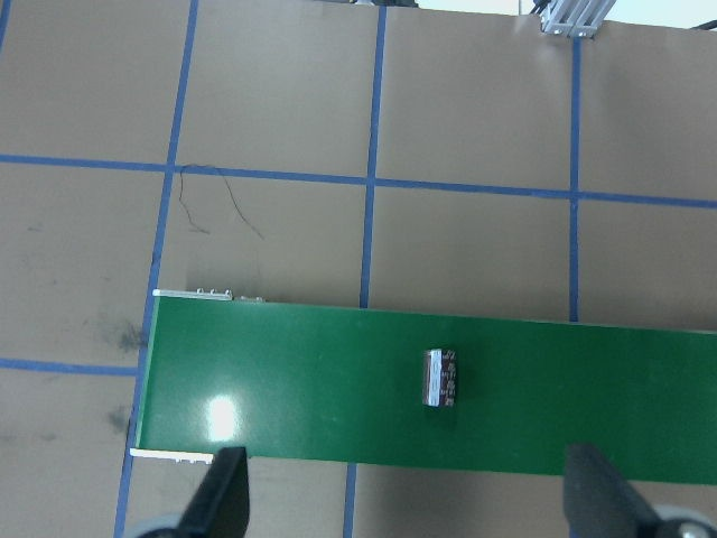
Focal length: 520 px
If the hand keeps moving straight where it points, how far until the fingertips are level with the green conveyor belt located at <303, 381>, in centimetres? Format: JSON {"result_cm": 34.1}
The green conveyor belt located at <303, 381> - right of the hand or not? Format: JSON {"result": false}
